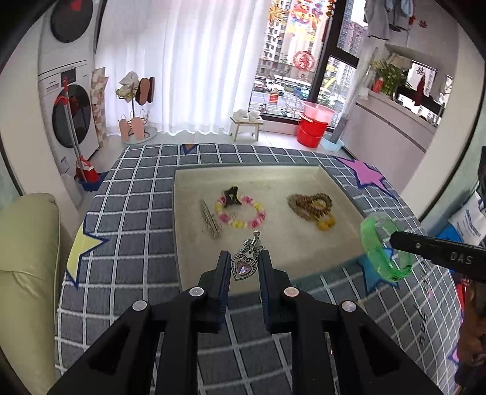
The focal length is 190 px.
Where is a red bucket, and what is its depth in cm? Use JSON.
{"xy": [313, 128], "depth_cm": 170.7}
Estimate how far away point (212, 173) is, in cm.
30.3
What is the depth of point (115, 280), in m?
0.170
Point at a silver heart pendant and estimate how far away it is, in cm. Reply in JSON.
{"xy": [243, 269], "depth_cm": 12.7}
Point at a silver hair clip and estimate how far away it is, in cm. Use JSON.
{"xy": [211, 220], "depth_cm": 24.9}
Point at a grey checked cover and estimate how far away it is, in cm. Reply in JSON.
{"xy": [137, 213], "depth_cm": 24.6}
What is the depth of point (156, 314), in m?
0.065
